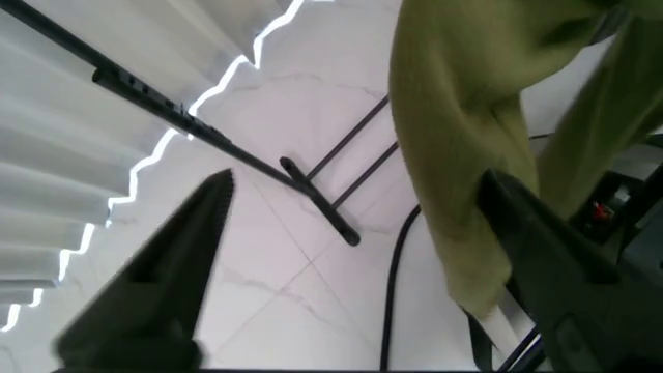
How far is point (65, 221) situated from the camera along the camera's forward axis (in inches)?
53.23

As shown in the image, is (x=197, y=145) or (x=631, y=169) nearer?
(x=631, y=169)

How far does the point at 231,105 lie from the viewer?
54.24 inches

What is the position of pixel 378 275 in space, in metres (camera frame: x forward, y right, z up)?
(0.970, 0.140, -0.252)

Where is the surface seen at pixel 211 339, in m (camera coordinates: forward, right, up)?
(1.110, -0.389, -0.503)

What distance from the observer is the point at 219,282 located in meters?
1.158

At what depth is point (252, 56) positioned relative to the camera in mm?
1377

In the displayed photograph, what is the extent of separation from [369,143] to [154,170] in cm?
93.4

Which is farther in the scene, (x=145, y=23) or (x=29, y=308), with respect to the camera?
(x=29, y=308)

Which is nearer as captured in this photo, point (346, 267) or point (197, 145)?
point (346, 267)

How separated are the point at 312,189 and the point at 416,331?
1.692ft

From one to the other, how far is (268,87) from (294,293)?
2.575 feet

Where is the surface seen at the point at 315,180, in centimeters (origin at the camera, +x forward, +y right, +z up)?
(113.4, -4.8, 2.1)

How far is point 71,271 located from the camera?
4.748ft

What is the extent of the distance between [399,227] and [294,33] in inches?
35.15

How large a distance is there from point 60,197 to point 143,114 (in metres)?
0.449

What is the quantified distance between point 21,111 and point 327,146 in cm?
96.0

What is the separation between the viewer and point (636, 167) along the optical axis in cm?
61.2

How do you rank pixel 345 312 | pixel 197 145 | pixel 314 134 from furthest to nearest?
pixel 197 145
pixel 314 134
pixel 345 312

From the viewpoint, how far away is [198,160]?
1364mm

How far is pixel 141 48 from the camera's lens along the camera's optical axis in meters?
1.139

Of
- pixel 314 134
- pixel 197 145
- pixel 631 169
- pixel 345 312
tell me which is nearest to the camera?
pixel 631 169

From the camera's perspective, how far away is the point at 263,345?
3.407ft
